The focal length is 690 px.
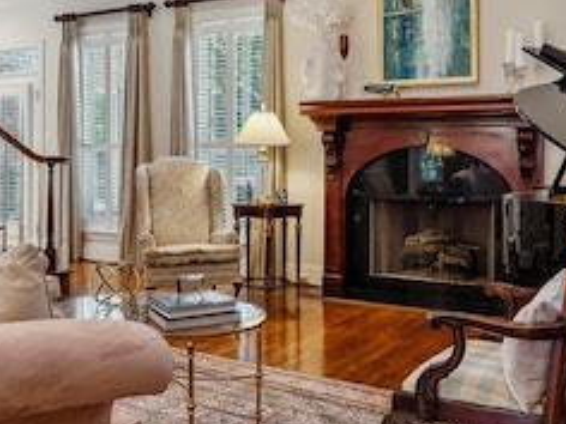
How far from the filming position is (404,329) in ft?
15.4

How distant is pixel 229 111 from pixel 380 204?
1.80 meters

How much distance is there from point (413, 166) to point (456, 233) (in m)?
0.64

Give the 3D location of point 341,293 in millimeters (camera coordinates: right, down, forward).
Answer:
(492, 638, 5659)

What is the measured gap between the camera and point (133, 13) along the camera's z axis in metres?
6.74

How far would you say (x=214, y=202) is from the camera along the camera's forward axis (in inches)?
214

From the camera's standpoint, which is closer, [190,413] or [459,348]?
[459,348]

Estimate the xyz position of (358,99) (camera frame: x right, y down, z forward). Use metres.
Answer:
(0.63, -0.93, 5.51)

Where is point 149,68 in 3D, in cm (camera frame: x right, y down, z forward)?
(-131, -145, 681)

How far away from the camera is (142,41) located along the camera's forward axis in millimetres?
6739

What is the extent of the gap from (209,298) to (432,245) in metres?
3.04

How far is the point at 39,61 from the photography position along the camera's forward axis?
7.74m

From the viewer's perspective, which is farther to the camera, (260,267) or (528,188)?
(260,267)

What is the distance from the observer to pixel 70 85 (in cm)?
736

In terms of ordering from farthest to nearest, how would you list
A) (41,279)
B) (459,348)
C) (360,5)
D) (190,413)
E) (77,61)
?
(77,61) > (360,5) > (190,413) > (459,348) > (41,279)

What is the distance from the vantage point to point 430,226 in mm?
5554

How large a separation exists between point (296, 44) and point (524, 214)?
350 centimetres

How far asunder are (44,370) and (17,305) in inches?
10.6

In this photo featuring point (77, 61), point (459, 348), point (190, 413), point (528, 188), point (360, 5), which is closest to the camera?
point (459, 348)

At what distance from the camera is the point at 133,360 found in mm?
1401

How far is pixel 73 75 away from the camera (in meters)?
7.36

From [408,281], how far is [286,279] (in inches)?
44.4

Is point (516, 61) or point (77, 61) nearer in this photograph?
point (516, 61)
